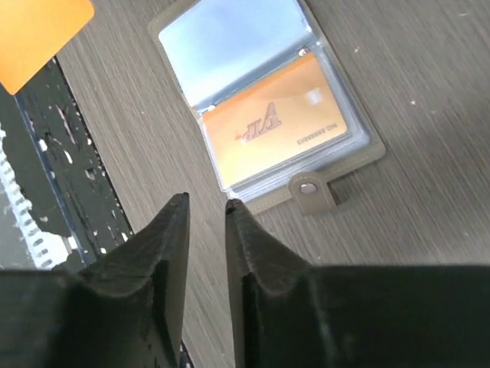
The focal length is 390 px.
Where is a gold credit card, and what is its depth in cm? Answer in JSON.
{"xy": [281, 118], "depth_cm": 24.0}
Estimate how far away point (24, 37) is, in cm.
14.9
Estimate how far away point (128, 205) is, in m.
0.32
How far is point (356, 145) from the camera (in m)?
0.23
